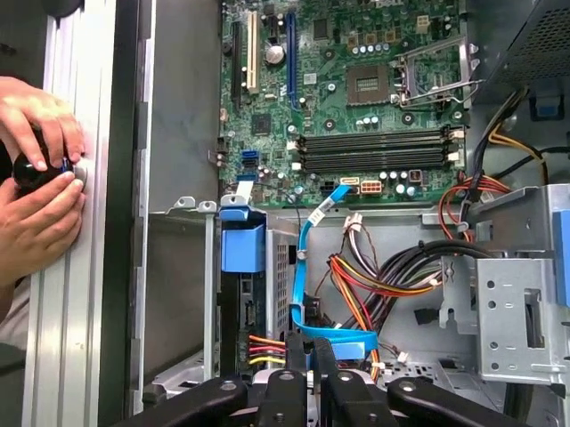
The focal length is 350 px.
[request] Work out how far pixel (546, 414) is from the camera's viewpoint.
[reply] ~18.0 cm.
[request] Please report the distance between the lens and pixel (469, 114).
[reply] ~33.0 cm.
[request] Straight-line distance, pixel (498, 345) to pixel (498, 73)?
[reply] ~21.2 cm.
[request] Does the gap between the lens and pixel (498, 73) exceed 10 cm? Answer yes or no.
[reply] Yes.
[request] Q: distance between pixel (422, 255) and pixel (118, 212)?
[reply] ~23.1 cm.
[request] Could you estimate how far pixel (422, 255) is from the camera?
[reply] ~28.8 cm.
